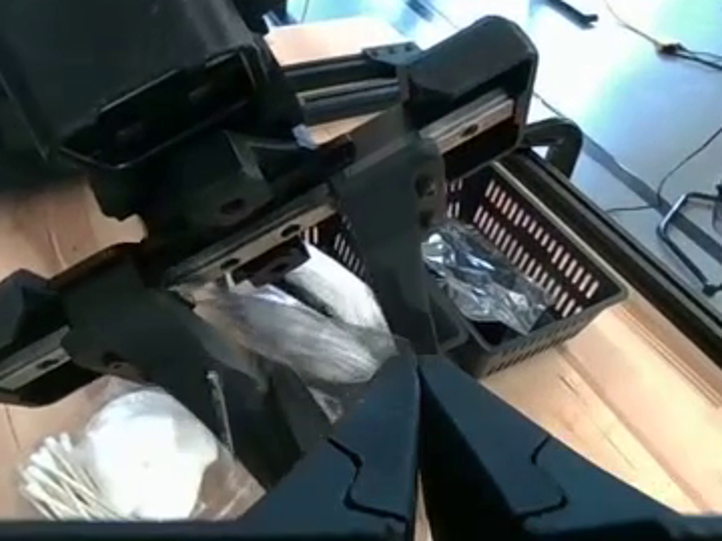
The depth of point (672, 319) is 46.0 cm.
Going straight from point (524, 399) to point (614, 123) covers 219.2 cm.
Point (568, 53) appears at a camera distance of 270.4 cm.
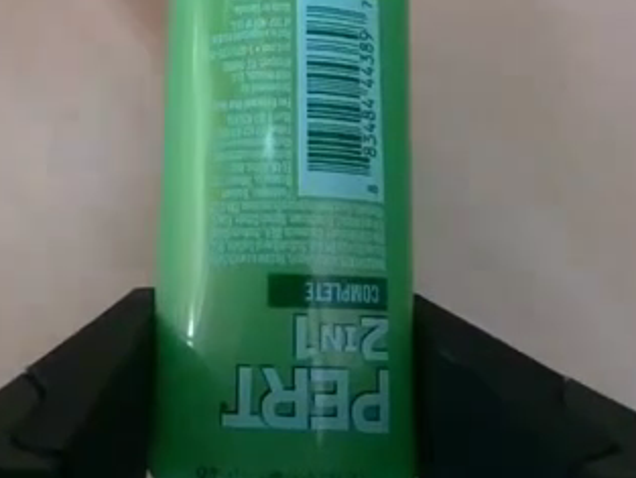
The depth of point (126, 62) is 11.6 cm.
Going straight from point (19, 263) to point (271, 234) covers 5.1 cm.
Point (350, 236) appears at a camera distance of 8.4 cm.
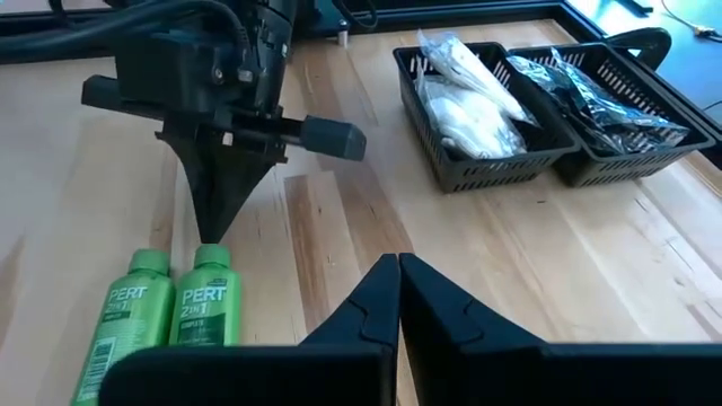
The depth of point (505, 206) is 30.9 cm.
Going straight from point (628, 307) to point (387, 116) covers 25.8 cm.
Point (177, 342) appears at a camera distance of 20.7 cm.
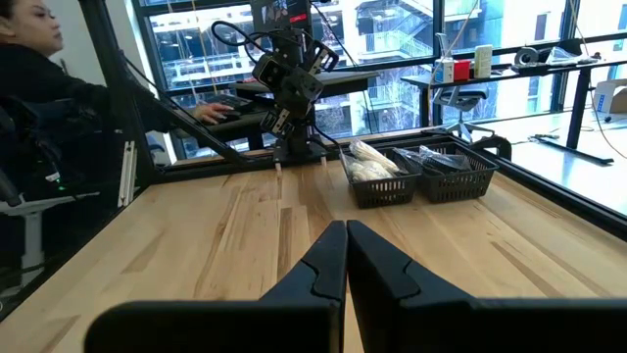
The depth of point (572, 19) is 350.8 cm.
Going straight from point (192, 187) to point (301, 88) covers 34.4 cm.
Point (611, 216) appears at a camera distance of 38.9 cm.
